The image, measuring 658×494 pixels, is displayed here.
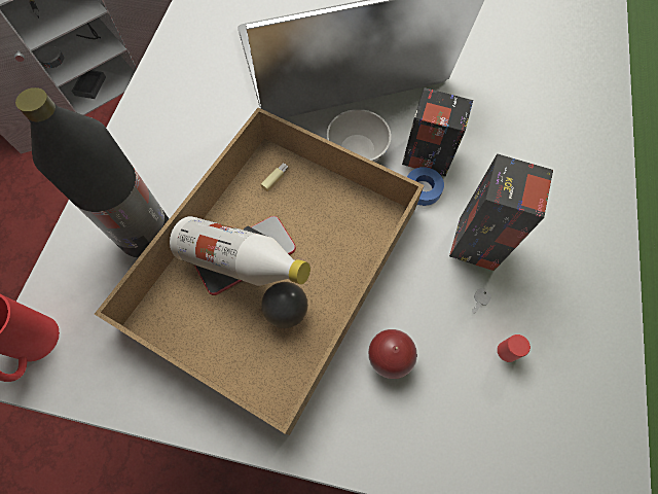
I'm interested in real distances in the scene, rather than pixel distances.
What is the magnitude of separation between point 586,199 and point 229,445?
2.238 ft

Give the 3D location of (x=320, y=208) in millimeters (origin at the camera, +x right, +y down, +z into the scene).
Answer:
(-14, -64, 757)

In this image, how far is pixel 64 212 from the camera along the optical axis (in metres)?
0.76

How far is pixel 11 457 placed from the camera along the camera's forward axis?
4.517ft

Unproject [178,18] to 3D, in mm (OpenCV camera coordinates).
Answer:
(-308, -468, 936)

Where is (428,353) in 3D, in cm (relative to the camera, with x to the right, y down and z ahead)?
(14.4, 15.5, 66.6)

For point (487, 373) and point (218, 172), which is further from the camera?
point (218, 172)

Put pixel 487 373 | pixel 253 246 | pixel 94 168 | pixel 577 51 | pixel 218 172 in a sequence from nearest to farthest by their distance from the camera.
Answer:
pixel 94 168, pixel 253 246, pixel 487 373, pixel 218 172, pixel 577 51

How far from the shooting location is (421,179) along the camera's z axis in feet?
2.55

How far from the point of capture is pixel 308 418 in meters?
0.63

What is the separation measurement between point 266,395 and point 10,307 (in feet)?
1.14

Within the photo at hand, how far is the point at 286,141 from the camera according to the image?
30.81 inches

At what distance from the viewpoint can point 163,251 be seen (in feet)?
2.25

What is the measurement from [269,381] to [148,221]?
28.7cm

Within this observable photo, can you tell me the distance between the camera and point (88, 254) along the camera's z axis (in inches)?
28.60

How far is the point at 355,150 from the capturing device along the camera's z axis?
802 millimetres

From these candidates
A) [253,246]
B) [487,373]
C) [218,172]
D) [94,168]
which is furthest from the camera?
[218,172]

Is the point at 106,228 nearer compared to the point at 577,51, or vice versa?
the point at 106,228

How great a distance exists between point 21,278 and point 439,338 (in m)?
1.55

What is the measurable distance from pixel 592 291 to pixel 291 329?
46.5cm

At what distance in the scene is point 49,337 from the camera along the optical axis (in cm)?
65.2

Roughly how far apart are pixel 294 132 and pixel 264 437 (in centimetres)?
46.3

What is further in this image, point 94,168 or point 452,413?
point 452,413
